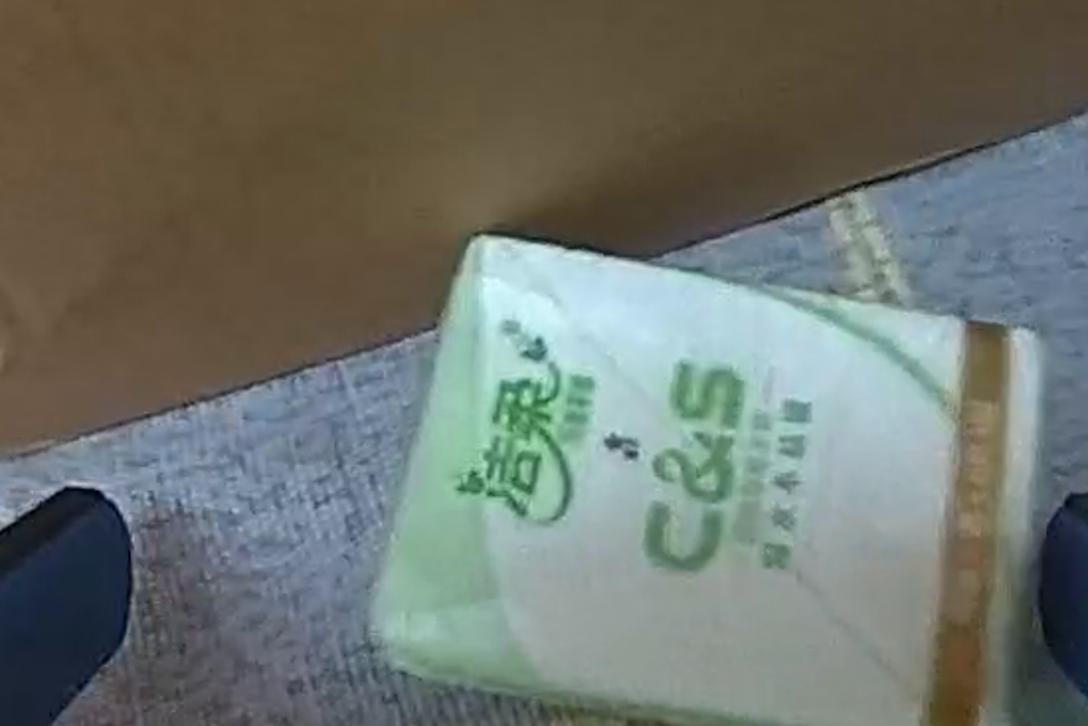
Would you mind estimating how wide the green-and-white tissue pack at (x=707, y=503) is? Answer: about 6.1 cm
